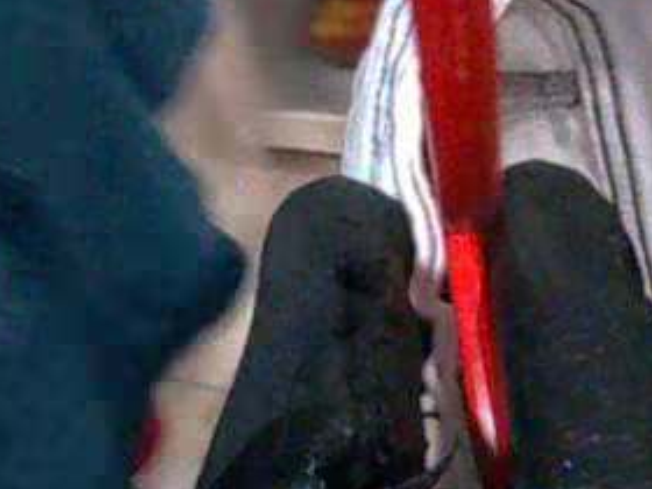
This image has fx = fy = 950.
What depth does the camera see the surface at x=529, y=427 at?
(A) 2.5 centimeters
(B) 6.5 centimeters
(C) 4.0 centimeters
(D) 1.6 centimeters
(B)
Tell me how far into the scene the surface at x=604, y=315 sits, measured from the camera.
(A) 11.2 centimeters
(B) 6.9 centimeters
(B)
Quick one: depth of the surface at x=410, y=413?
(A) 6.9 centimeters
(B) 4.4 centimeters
(A)
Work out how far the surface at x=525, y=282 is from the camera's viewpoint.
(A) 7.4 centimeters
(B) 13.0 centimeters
(A)
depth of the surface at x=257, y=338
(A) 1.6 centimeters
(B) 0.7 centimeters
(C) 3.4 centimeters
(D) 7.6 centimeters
(D)
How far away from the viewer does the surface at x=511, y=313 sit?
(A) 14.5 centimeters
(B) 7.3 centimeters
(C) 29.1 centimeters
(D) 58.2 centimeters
(B)
